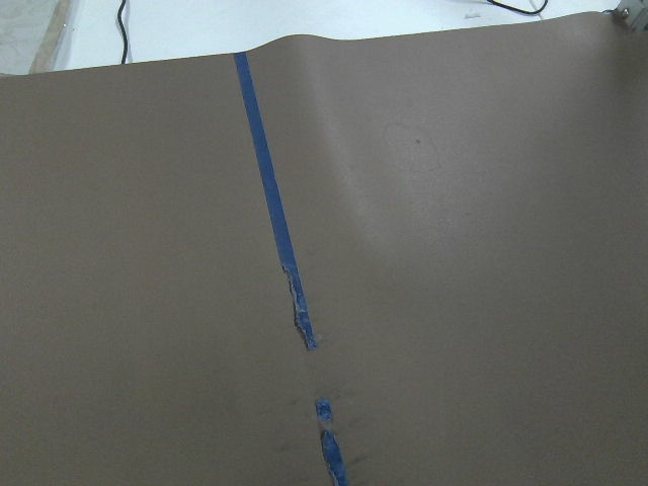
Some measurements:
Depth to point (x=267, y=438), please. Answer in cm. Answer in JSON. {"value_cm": 26.5}
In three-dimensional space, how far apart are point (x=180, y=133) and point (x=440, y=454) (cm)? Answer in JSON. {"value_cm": 28.1}
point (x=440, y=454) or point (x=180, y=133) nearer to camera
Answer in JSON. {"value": "point (x=440, y=454)"}
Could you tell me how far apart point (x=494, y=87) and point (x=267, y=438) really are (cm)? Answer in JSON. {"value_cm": 33.1}
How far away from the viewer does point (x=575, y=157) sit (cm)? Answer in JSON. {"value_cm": 37.5}
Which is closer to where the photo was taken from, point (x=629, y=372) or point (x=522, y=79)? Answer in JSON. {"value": "point (x=629, y=372)"}
